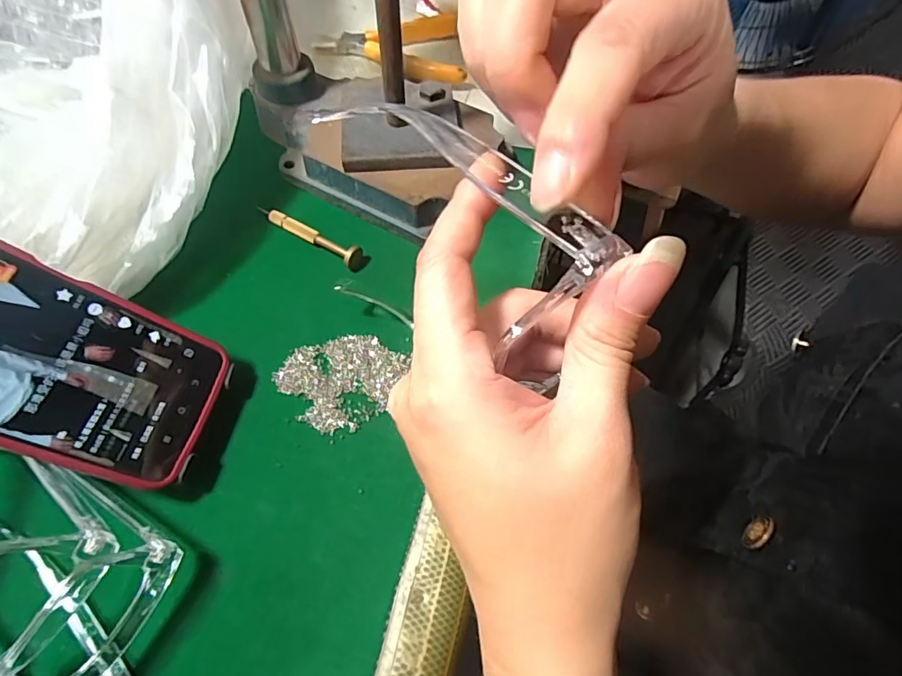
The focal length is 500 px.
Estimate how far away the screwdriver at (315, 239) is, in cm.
33.9
